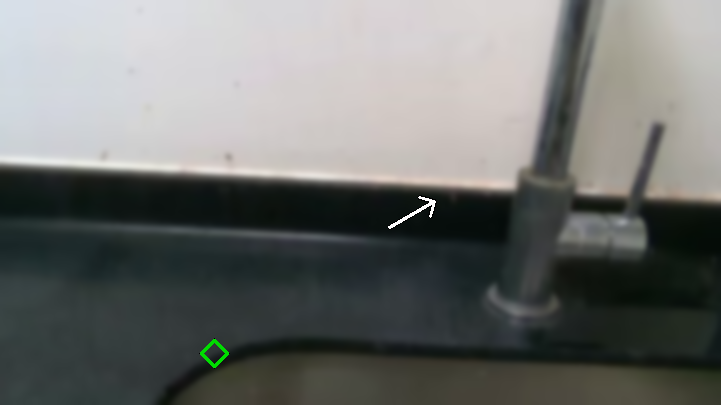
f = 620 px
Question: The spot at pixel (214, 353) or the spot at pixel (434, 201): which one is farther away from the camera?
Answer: The spot at pixel (434, 201)

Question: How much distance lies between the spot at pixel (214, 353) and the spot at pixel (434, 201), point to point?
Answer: About 20.0 cm

